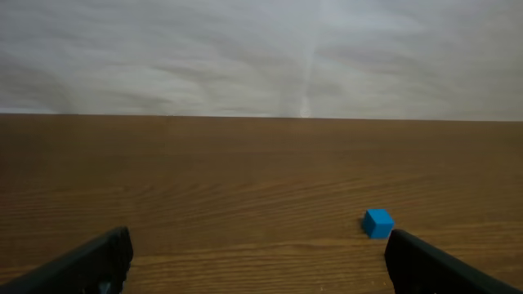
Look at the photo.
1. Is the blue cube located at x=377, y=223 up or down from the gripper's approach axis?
down
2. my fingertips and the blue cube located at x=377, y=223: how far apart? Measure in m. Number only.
0.288
